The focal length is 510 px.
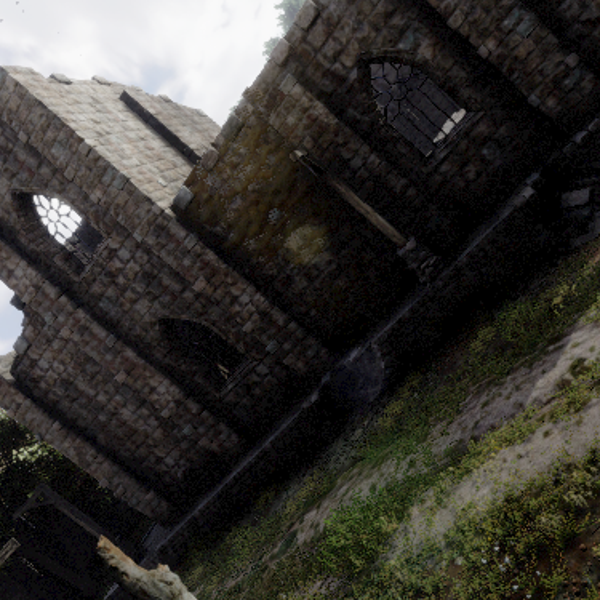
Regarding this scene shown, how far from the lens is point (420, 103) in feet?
86.0

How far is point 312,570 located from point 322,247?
8.46m

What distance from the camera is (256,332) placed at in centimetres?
1607

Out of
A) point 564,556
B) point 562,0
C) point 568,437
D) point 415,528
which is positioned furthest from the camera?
point 562,0

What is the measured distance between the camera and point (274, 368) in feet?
55.0

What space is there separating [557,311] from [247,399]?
35.4 ft

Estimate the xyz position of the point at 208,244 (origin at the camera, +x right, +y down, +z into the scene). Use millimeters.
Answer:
(-2724, -1701, 15665)

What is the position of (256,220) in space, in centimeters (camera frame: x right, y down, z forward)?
(-124, -235, 1512)

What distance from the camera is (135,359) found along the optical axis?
57.2 feet

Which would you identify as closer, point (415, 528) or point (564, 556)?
point (564, 556)

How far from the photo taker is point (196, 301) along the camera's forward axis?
1652 cm

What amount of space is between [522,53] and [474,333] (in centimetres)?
668

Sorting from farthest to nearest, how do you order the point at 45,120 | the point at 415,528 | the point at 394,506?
the point at 45,120 → the point at 394,506 → the point at 415,528

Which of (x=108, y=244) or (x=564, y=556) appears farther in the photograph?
(x=108, y=244)

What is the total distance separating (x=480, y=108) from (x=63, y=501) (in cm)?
1993

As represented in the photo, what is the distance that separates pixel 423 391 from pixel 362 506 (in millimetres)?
3577

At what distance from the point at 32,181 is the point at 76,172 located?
1863 mm

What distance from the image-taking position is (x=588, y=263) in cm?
996

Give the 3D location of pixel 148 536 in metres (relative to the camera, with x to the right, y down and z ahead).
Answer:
(-6.58, 10.32, 22.74)

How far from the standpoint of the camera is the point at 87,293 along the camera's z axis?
1734 cm

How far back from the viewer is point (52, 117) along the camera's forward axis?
15.1 meters

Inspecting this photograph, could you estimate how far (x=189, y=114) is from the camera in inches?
935

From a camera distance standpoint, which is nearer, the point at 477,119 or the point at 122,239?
the point at 477,119
